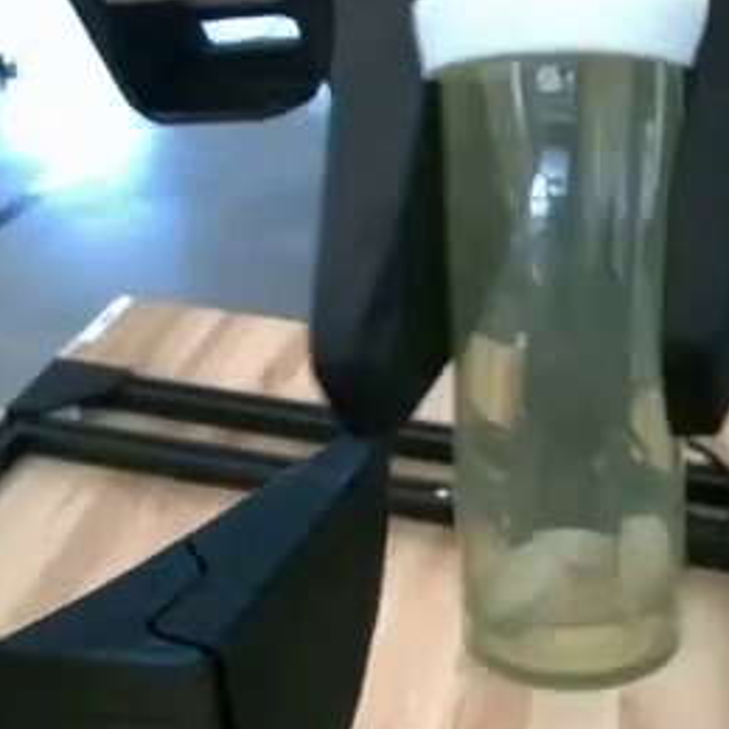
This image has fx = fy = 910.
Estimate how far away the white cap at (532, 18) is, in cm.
7.9
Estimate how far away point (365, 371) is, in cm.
7.7
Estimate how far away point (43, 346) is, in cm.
208.0
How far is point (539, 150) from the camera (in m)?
0.076
